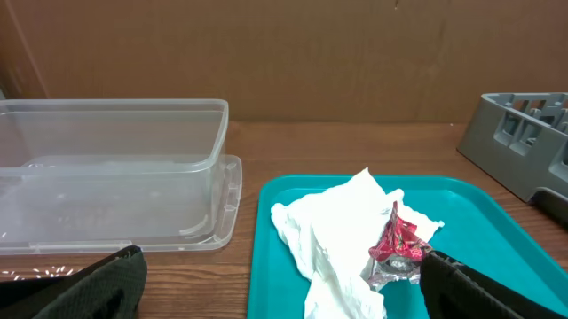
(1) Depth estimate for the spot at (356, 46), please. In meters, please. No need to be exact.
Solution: The camera is 0.54 m from the spot at (356, 46).
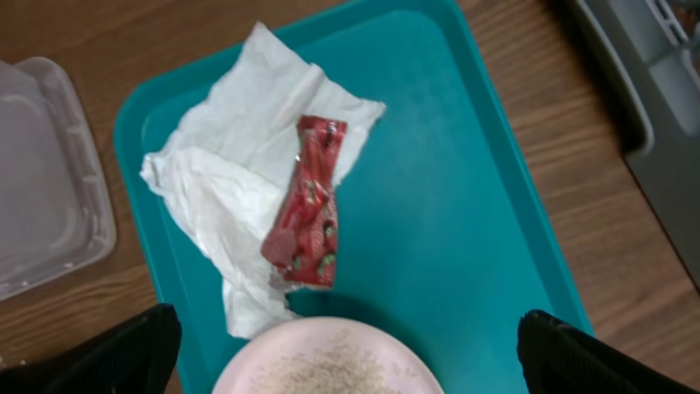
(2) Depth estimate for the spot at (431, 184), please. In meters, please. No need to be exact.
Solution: The camera is 0.28 m from the spot at (431, 184).
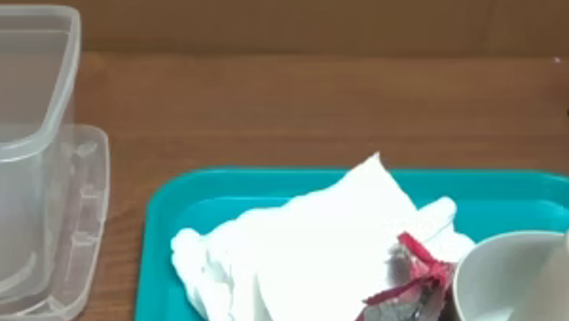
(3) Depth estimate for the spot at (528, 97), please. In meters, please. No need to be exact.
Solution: The camera is 0.58 m from the spot at (528, 97).
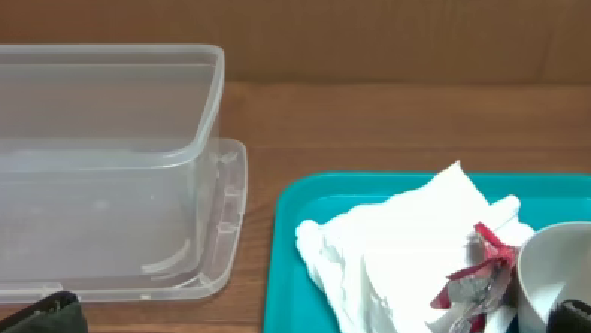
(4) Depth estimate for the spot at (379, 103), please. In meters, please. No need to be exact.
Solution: The camera is 0.56 m from the spot at (379, 103).
